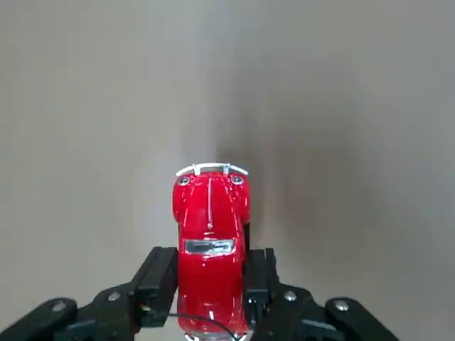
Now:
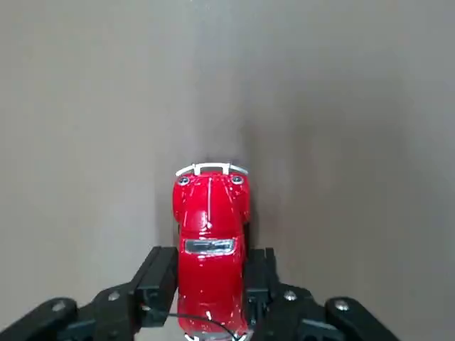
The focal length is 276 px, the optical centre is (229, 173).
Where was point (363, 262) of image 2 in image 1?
[329, 182]
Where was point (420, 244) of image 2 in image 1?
[365, 169]
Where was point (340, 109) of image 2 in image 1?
[314, 82]
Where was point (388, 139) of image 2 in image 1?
[344, 102]
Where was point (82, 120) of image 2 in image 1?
[138, 88]
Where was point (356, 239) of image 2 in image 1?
[325, 167]
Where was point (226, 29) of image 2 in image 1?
[239, 29]
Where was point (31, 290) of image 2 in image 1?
[98, 210]
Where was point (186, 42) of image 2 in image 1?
[213, 37]
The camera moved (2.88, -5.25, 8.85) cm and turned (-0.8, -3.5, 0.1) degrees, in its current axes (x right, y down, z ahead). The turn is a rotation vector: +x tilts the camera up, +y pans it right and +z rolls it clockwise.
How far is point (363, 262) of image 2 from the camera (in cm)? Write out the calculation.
Match in image 1: (329, 182)
Lens distortion: small
Without the rotation = (329, 182) rotated by (0.8, 3.5, -0.1) degrees = (349, 178)
Shift in y = 178 - 262 = -84 px
Pixels from centre = 178 - 173 = 5 px
Depth = (focal length * move down - pixels from centre * move ahead) / shift = (276 * (-5.25) - 5 * 8.85) / (-84) = (-1449 - 44.25) / (-84) = -1493.25 / (-84) = 17.8 cm
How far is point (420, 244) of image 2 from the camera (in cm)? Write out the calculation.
Match in image 1: (365, 169)
Lens distortion: small
Without the rotation = (365, 169) rotated by (0.8, 3.5, -0.1) degrees = (387, 165)
Shift in y = 165 - 244 = -79 px
Pixels from centre = 165 - 173 = -8 px
Depth = (focal length * move down - pixels from centre * move ahead) / shift = (276 * (-5.25) - (-8) * 8.85) / (-79) = (-1449 - (-70.8)) / (-79) = -1378.2 / (-79) = 17.4 cm
